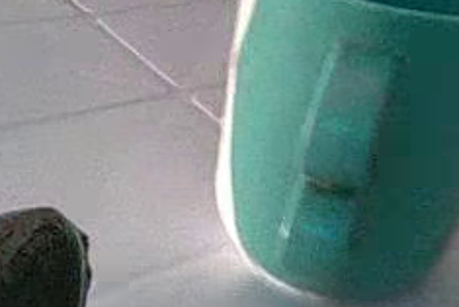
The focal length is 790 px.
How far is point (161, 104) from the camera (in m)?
0.348
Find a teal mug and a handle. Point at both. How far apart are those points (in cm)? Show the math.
Teal mug: pixel (377, 51), depth ~ 18.5 cm
Handle: pixel (352, 92), depth ~ 18.8 cm
Difference in the image plane ~ 1.1 cm
Depth difference = 18.8 - 18.5 = 0.3 cm
Distance = sqrt(difference in the image plane**2 + depth difference**2) = sqrt(1.1**2 + 0.3**2) = 1.1 cm
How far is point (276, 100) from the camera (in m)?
0.205
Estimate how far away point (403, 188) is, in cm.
20.5
